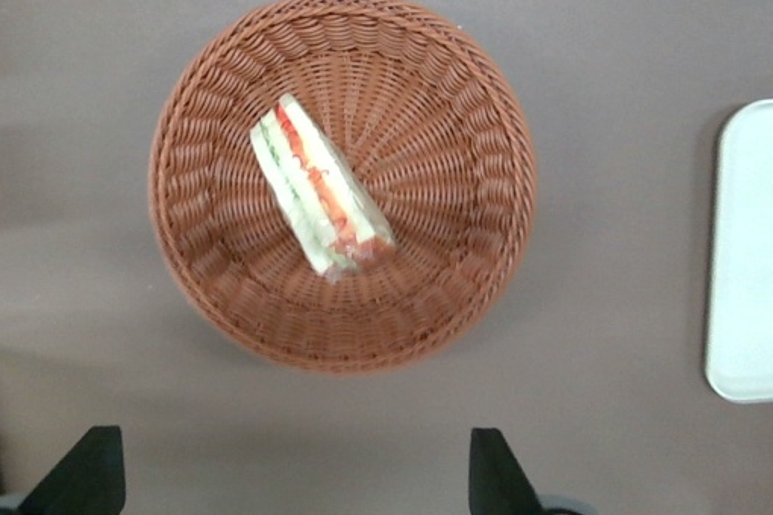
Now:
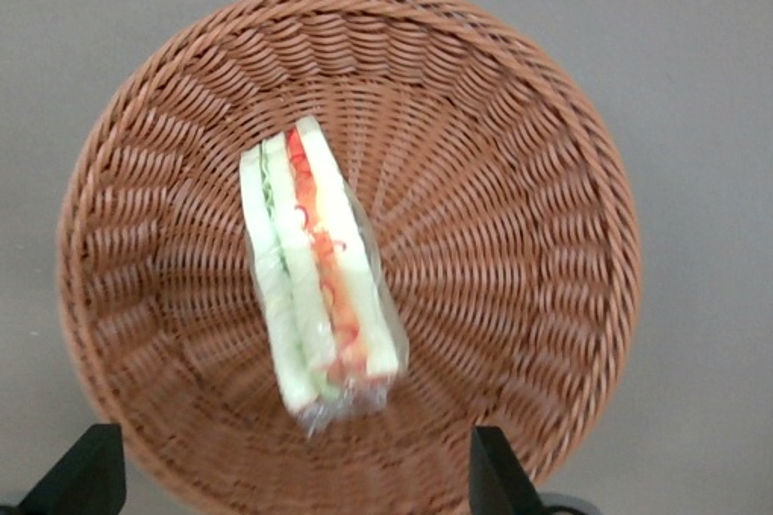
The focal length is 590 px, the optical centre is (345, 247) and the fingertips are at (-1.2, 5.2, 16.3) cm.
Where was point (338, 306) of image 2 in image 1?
[332, 208]
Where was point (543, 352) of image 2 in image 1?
[487, 206]
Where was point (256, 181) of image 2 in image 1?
[264, 145]
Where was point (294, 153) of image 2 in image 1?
[283, 121]
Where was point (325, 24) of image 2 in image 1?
[278, 31]
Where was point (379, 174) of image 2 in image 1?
[344, 118]
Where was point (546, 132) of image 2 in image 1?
[444, 59]
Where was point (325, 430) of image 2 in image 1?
[356, 297]
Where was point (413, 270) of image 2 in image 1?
[384, 176]
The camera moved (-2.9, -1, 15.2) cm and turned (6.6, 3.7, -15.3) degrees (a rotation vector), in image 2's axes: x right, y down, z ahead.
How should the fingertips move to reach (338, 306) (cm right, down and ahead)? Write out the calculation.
Same point in image 1: (332, 208)
Lens distortion: small
With the camera's turn undone = (332, 208) rotated by (-6.6, -3.7, 15.3) degrees = (296, 268)
Shift in x = 296 - 338 = -42 px
Pixels from centre = 296 - 345 = -49 px
Depth = (focal length * move right - pixels from centre * move ahead) / shift = (590 * (-2.9) - (-49) * 15.2) / (-42) = (-1711 - (-744.8)) / (-42) = -966.2 / (-42) = 23.0 cm
Right of the camera = (x - centre x) * depth / focal length = (338 - 345) * 23.0 / 590 = -0.3 cm
Down from the camera = (y - centre y) * depth / focal length = (306 - 247) * 23.0 / 590 = 2.3 cm
Offset = (right, down, depth) - fingertips = (-0.3, 2.3, 23.0) - (-1.2, 5.2, 16.3) = (0.9, -2.9, 6.7) cm
Between the fingers? no
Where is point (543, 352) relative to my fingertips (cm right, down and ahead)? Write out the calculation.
Same point in image 1: (487, 206)
Lens distortion: small
With the camera's turn undone = (487, 206) rotated by (-6.6, -3.7, 15.3) degrees = (445, 307)
Shift in x = 445 - 543 = -98 px
Pixels from centre = 445 - 345 = 100 px
Depth = (focal length * move right - pixels from centre * move ahead) / shift = (590 * (-2.9) - 100 * 15.2) / (-98) = (-1711 - 1520) / (-98) = -3231 / (-98) = 33.0 cm
Right of the camera = (x - centre x) * depth / focal length = (543 - 345) * 33.0 / 590 = 11.1 cm
Down from the camera = (y - centre y) * depth / focal length = (352 - 247) * 33.0 / 590 = 5.9 cm
Offset = (right, down, depth) - fingertips = (11.1, 5.9, 33.0) - (-1.2, 5.2, 16.3) = (12.3, 0.7, 16.7) cm
Between the fingers? no
